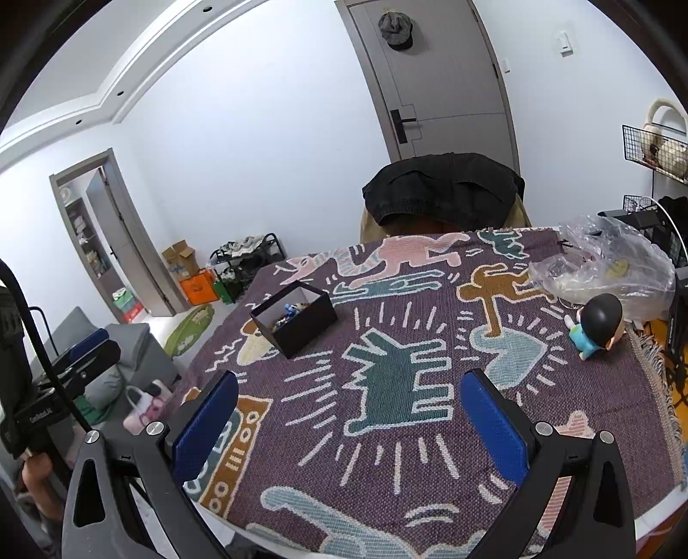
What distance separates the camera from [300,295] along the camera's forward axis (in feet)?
1.711

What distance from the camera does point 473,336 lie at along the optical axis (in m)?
0.344

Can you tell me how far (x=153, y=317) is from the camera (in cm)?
279.9

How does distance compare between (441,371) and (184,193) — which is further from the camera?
(184,193)

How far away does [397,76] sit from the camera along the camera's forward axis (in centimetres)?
121.4

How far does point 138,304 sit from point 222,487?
151.79 inches

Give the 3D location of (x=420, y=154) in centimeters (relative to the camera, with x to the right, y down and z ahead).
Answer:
(47.3, -92.9, 151.3)

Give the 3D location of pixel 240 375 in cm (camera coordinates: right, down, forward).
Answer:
(-18.6, 13.7, 41.7)

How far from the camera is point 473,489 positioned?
18.3cm

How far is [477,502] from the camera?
6.72 inches

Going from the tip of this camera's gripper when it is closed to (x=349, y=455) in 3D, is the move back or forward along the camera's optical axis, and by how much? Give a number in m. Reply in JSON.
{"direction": "forward", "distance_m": 0.128}

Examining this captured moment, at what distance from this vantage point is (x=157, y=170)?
6.032 ft

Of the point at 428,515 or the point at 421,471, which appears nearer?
the point at 428,515

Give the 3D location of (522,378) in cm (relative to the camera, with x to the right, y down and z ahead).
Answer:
(21.1, 10.0, 26.1)

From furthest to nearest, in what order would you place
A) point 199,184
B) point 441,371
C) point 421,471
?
point 199,184, point 441,371, point 421,471

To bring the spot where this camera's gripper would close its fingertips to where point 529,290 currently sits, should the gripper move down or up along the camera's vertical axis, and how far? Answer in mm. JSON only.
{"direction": "up", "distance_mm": 45}

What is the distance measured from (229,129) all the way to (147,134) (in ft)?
3.366

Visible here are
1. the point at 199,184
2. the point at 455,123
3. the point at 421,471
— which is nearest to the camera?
the point at 421,471

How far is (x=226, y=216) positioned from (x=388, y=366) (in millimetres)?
2176

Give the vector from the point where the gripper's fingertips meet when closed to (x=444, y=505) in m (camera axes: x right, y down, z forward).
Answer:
(0.090, 0.162, 0.051)

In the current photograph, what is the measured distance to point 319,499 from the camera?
21.9 centimetres

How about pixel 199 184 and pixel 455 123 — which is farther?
pixel 199 184

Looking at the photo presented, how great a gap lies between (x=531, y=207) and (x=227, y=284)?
2.517 metres

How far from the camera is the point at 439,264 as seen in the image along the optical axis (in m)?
0.520

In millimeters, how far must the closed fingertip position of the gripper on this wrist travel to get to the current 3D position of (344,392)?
227

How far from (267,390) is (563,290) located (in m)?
0.476

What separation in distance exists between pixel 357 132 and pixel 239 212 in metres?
1.160
